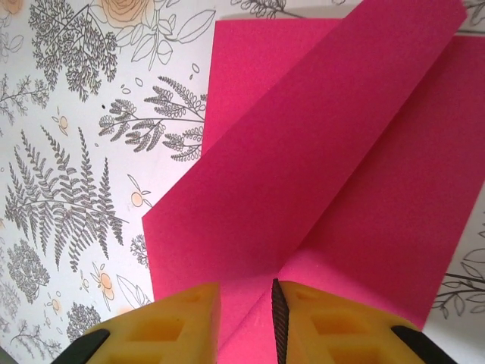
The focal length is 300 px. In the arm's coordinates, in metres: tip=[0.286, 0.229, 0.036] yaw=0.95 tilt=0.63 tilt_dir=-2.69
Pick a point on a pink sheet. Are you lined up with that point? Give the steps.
Pink sheet: at (305, 106)
Where the gripper would land if lowered straight down: (265, 279)
Error right in the image ~ 0.013 m
Error up in the image ~ 0.058 m
Image right, in the arm's axes = (cos(yaw), sin(yaw)) = (cos(0.95), sin(0.95)) = (0.582, 0.813)
Image up, in the arm's axes = (-sin(yaw), cos(yaw)) = (-0.813, 0.582)
Move = error right * image right + error up * image up = 0.013 * (0.582, 0.813) + 0.058 * (-0.813, 0.582) = (-0.040, 0.044) m
New position = tip + move = (0.286, 0.229) + (-0.040, 0.044) = (0.246, 0.273) m
Length of the move = sqrt((-0.040)**2 + 0.044**2) = 0.059 m
Lined up (within 0.02 m)? 0.059 >= 0.02, so no
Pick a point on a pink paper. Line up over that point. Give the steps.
Pink paper: at (233, 220)
Where the gripper would land if lowered straight down: (265, 279)
Error right in the image ~ -0.011 m
Error up in the image ~ 0.020 m
Image right, in the arm's axes = (cos(yaw), sin(yaw)) = (cos(0.95), sin(0.95)) = (0.582, 0.813)
Image up, in the arm's axes = (-sin(yaw), cos(yaw)) = (-0.813, 0.582)
Move = error right * image right + error up * image up = -0.011 * (0.582, 0.813) + 0.020 * (-0.813, 0.582) = (-0.023, 0.003) m
New position = tip + move = (0.286, 0.229) + (-0.023, 0.003) = (0.263, 0.232) m
Length of the move = sqrt((-0.023)**2 + 0.003**2) = 0.023 m
Lined up before the move (within 0.02 m)? 0.023 >= 0.02, so no
